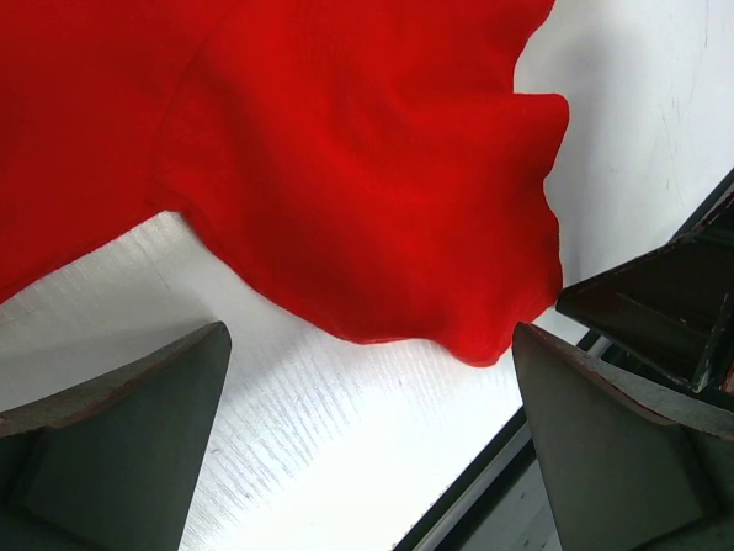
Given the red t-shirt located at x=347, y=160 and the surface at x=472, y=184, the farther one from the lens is the surface at x=472, y=184.
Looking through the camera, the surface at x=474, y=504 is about 252 millimeters away.
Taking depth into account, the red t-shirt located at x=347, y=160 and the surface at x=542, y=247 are 123 millimeters apart.
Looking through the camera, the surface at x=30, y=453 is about 66 millimeters away.
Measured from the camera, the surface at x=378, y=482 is 203 millimeters away.
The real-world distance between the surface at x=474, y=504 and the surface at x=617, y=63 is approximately 250 millimeters.
